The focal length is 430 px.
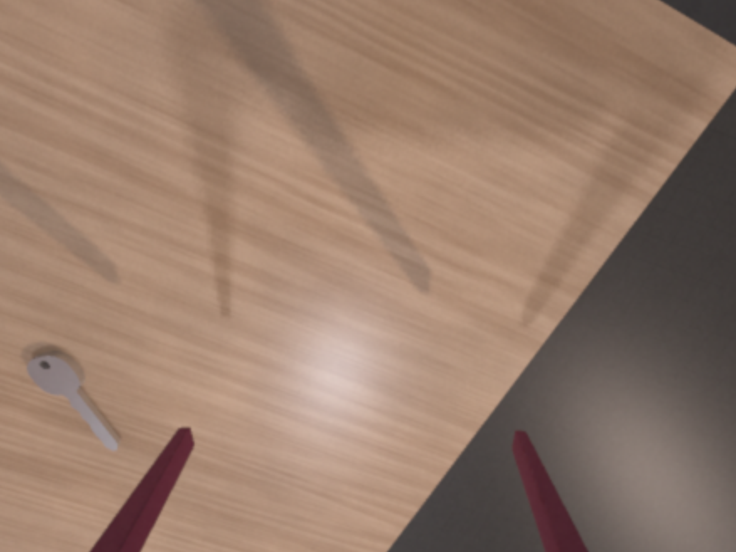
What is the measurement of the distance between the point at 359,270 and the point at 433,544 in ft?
0.499

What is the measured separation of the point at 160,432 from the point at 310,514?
0.257 feet

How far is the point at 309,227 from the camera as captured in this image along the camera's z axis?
5.57 inches

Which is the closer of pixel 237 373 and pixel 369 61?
pixel 369 61

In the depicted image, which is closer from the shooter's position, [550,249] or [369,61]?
[369,61]

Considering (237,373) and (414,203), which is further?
(237,373)

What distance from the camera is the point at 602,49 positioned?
0.115 metres

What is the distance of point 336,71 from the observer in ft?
0.398

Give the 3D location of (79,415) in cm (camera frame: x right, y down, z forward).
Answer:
(-11.9, 5.8, 18.3)

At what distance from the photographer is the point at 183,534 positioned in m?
0.214

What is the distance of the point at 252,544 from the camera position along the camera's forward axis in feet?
0.705

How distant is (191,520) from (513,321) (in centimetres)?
17.9

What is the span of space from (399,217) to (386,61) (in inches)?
1.76

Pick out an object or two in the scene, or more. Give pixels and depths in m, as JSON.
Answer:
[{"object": "key", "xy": [67, 383], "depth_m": 0.171}]

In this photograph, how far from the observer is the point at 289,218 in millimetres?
141

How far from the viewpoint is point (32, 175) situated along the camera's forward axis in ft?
0.458

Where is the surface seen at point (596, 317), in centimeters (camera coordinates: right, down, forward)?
(8.1, 1.5, 15.2)

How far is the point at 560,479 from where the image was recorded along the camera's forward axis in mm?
187
